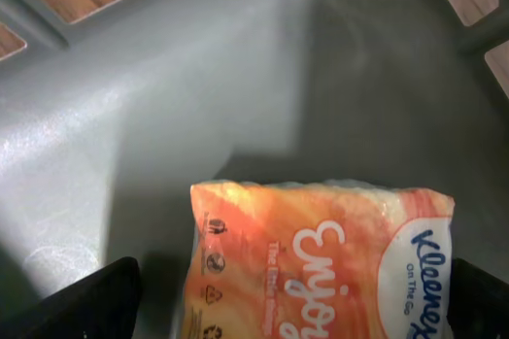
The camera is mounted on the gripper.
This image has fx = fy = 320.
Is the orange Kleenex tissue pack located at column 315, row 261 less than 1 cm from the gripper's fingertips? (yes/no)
no
